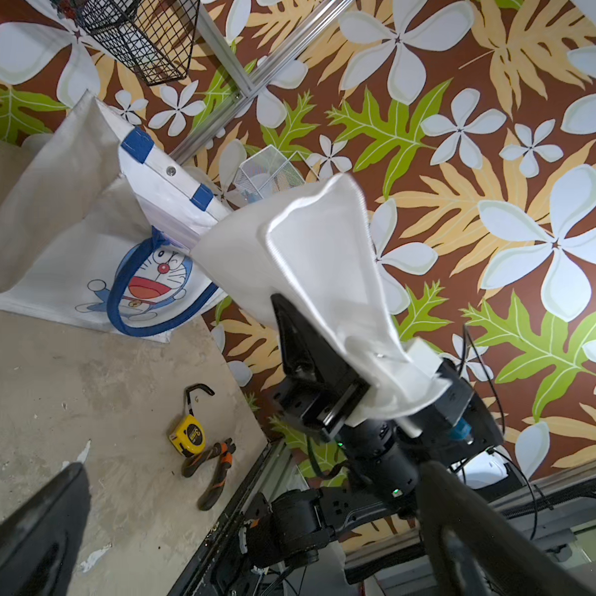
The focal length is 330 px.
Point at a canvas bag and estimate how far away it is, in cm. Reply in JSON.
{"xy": [102, 218], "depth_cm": 38.0}
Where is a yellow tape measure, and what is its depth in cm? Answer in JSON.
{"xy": [188, 437], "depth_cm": 53.7}
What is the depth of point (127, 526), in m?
0.407
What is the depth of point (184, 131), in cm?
85.2
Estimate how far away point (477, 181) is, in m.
0.666
